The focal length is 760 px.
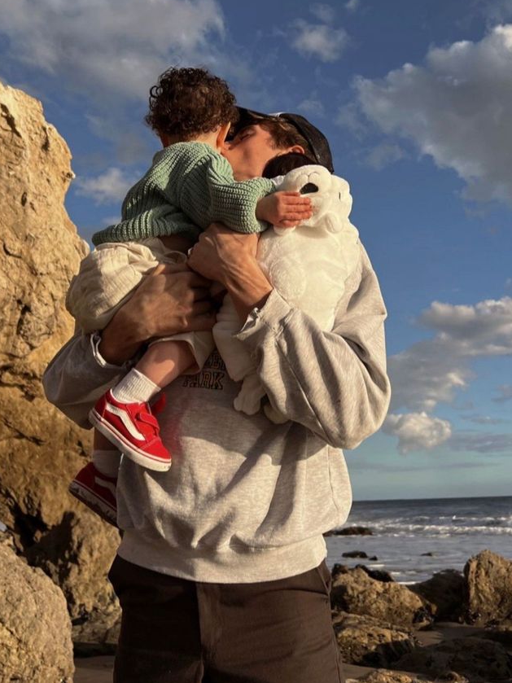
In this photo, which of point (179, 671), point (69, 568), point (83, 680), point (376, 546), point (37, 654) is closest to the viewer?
point (179, 671)

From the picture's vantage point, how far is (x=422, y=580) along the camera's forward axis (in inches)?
536

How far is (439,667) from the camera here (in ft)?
21.2

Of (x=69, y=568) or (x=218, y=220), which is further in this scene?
(x=69, y=568)

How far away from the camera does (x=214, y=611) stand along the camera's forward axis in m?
1.76

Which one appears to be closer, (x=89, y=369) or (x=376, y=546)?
(x=89, y=369)

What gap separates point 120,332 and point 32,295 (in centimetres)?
681

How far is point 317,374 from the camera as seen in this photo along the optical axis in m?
1.71

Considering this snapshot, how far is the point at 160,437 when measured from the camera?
191cm

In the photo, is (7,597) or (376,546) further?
(376,546)

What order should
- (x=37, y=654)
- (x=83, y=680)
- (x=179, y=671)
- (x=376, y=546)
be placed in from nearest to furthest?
(x=179, y=671)
(x=37, y=654)
(x=83, y=680)
(x=376, y=546)

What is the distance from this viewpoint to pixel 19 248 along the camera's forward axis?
8340 mm

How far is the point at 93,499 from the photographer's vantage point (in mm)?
2171

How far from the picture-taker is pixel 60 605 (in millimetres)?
4767

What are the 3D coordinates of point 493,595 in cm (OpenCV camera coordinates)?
(308, 329, 988)

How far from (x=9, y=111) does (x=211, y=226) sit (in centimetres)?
732

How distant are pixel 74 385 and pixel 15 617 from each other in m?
2.87

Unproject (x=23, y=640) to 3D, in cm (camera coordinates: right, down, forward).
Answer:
(-134, 172, 439)

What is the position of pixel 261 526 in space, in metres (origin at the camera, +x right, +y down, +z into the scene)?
(0.01, 0.43, 1.77)

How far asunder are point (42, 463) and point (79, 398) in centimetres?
751

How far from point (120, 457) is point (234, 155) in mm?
1006

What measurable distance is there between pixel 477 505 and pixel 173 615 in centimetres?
5158

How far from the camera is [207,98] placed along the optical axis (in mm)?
2357
